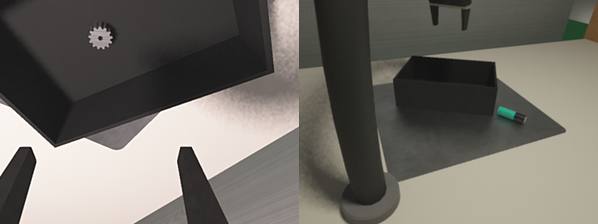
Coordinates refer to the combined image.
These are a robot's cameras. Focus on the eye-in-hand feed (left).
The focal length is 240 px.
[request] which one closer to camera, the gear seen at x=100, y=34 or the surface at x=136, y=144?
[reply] The gear seen at x=100, y=34 is the nearer one.
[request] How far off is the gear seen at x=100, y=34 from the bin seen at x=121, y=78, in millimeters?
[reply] I'd say 75 mm.
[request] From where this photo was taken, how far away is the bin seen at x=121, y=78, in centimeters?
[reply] Approximately 32.3 cm.
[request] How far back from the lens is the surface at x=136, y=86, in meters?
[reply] The camera is 0.306 m from the surface at x=136, y=86.
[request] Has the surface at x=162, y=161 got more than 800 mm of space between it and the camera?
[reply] No
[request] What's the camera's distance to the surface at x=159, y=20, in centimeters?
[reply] 27.3 cm.
